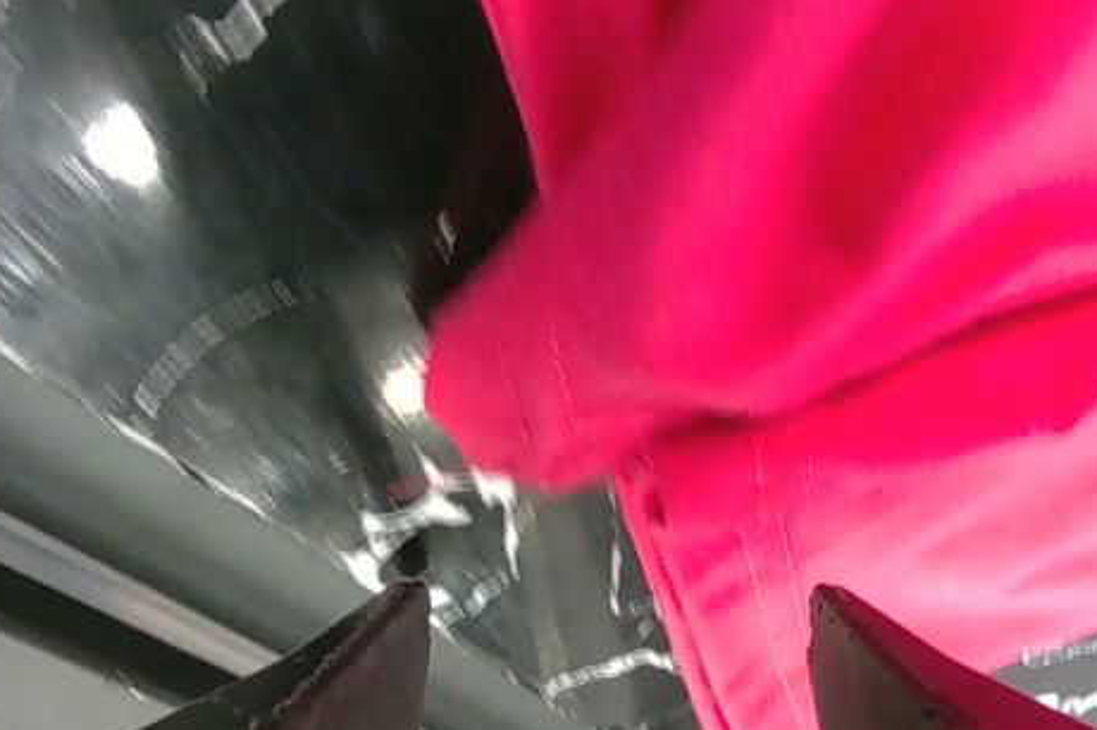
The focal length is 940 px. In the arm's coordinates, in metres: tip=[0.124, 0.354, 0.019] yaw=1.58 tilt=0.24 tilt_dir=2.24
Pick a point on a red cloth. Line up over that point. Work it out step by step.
Red cloth: at (936, 277)
Spot straight below the gripper: (600, 552)
Offset right in the picture ≈ 0.039 m
Offset up in the picture ≈ 0.058 m
Picture right, in the arm's axes = (cos(yaw), sin(yaw)) = (cos(1.58), sin(1.58)) = (-0.009, 1.000)
Picture up, in the arm's axes = (-sin(yaw), cos(yaw)) = (-1.000, -0.009)
Move = offset right × picture right + offset up × picture up = 0.039 × (-0.009, 1.000) + 0.058 × (-1.000, -0.009) = (-0.058, 0.038) m
Goal = tip + move = (0.124, 0.354) + (-0.058, 0.038) = (0.066, 0.392) m
Length of the move = √((-0.058)² + 0.038²) = 0.069 m
Lined up before the move (within 0.02 m)? 0.069 ≥ 0.02, so no
